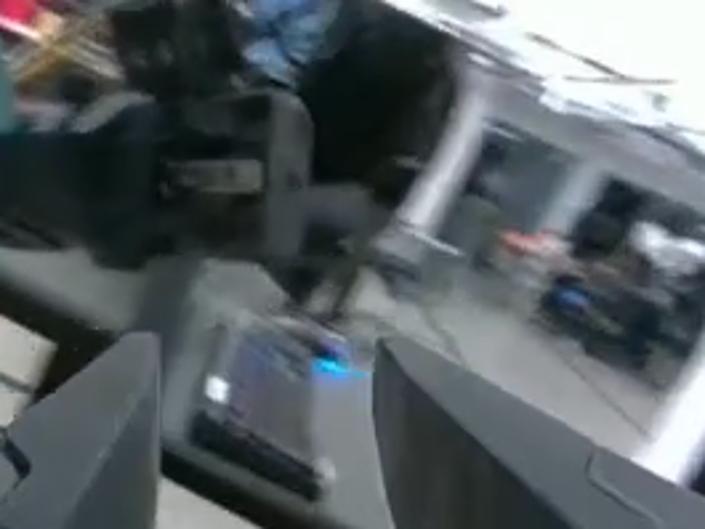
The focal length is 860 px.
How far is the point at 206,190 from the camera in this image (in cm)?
30.3

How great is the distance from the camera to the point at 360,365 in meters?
1.524

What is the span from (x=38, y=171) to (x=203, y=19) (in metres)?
0.099

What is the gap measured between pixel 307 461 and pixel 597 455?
0.908 meters

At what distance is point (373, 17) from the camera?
0.369 m

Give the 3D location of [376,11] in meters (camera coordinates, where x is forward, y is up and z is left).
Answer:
(0.369, 0.108, -0.009)

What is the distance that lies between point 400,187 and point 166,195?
12.0 centimetres

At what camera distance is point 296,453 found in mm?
959

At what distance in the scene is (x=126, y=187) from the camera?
29.9 cm

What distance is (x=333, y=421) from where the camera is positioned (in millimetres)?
1173

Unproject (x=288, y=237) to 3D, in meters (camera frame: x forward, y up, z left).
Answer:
(0.301, 0.009, 0.023)

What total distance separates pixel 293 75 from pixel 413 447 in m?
0.298

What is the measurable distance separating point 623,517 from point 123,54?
0.328 metres

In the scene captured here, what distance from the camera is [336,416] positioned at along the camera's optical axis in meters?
1.192

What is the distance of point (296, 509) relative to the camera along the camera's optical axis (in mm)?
891

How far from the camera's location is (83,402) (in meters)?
0.080

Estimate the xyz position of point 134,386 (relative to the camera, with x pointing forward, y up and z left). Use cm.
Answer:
(8.6, -1.2, 2.2)
